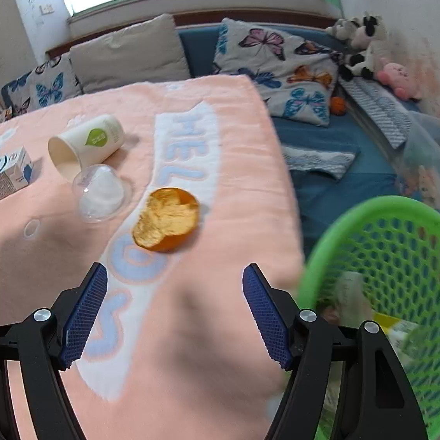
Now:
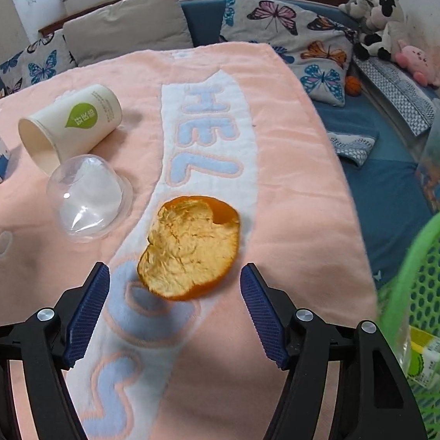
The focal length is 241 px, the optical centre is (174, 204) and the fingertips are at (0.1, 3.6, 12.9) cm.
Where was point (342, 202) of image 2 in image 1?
[279, 195]
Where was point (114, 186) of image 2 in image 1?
[118, 187]
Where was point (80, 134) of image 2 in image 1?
[95, 151]
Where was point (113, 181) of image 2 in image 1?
[117, 183]
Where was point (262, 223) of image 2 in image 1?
[217, 208]
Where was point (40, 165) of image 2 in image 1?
[62, 173]
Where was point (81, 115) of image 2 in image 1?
[96, 137]
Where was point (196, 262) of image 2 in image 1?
[170, 231]
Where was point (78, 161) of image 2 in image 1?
[94, 168]
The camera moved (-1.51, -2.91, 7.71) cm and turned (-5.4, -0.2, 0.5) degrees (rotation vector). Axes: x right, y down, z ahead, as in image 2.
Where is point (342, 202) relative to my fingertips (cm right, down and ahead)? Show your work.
In image 1: (279, 195)
Lens distortion: too large to triangulate
Depth: about 13.7 cm
Right of the camera: about 11.6 cm
Down from the camera: about -0.1 cm
Offset = (right, down, depth) - fingertips = (11.6, -0.1, 13.7) - (0.1, 3.6, 12.9) = (11.5, -3.7, 0.8) cm
Would closing now pinch that exact spot? no
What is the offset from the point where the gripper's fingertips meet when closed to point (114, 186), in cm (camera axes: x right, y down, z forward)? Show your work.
In image 1: (118, 187)
Lens distortion: small
Without the rotation = (118, 187) rotated by (5.4, 0.2, -0.5) degrees = (118, 164)
Disparity in y = 164 - 186 = -22 px
Pixels from centre = 164 - 204 = -40 px
Depth = (focal length * move down - pixels from centre * move ahead) / disparity = (241 * (-2.91) - (-40) * 7.71) / (-22) = (-701.31 - (-308.4)) / (-22) = -392.91 / (-22) = 17.9 cm
Right of the camera: about -4.6 cm
Down from the camera: about -1.4 cm
Offset = (right, down, depth) - fingertips = (-4.6, -1.4, 17.9) - (0.1, 3.6, 12.9) = (-4.7, -5.0, 5.0) cm
Would closing now pinch that exact spot? no
